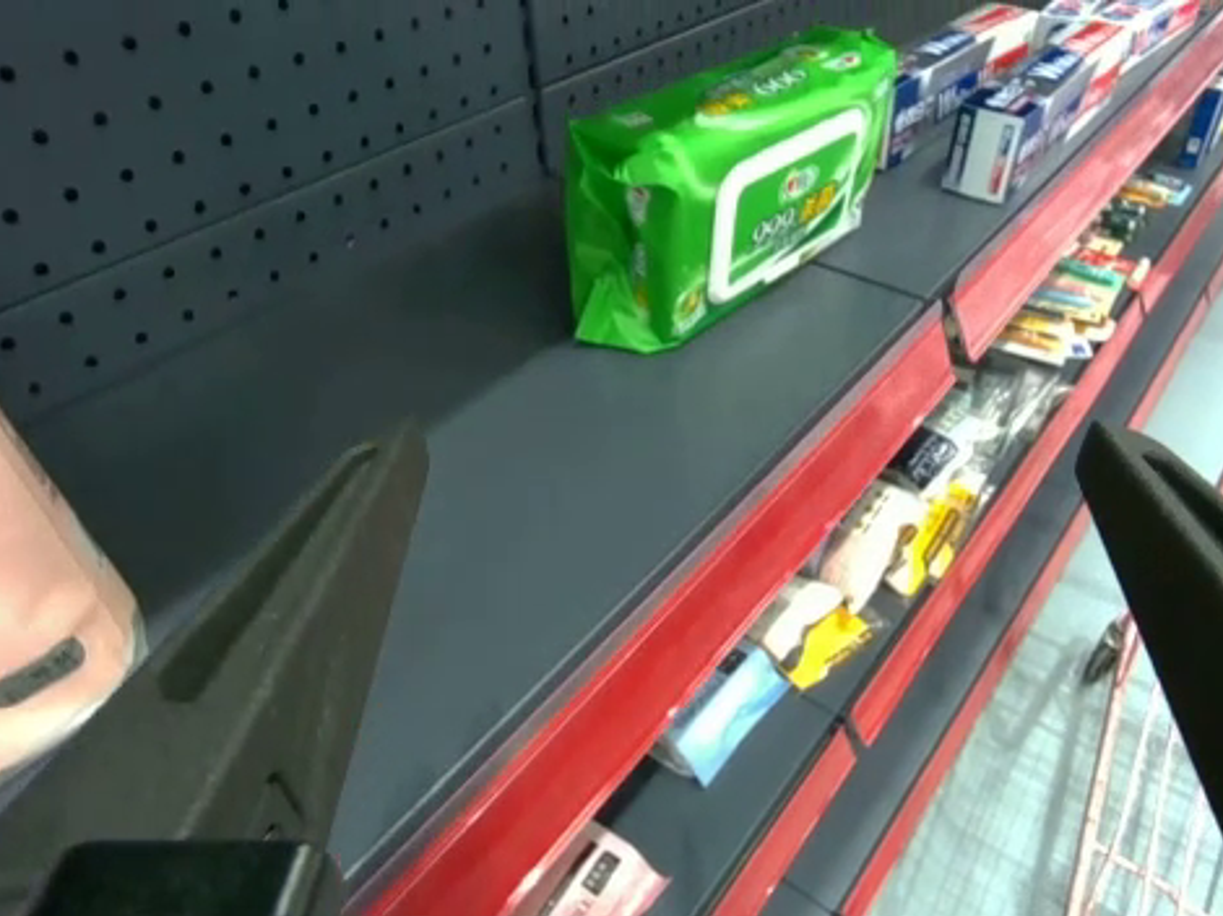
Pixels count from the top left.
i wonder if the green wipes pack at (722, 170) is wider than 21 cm No.
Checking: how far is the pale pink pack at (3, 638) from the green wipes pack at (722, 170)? 31.4 cm.
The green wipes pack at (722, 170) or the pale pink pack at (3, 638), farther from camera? The green wipes pack.
